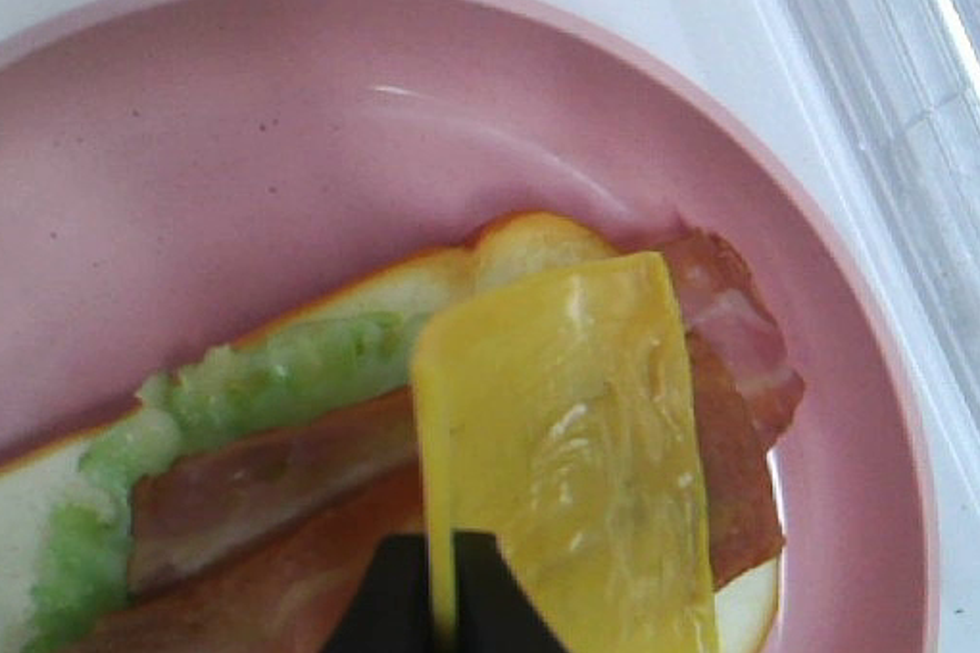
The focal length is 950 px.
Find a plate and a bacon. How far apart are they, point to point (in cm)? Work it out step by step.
Plate: at (150, 173), depth ≈ 16.5 cm
Bacon: at (717, 294), depth ≈ 17.7 cm
Offset across the image ≈ 10.4 cm
Depth offset = 17.7 - 16.5 = 1.2 cm
Distance = √(offset across the image² + depth offset²) = √(10.4² + 1.2²) = 10.5 cm
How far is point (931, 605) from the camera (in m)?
0.180
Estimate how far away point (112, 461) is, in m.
0.143
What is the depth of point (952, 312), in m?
0.216
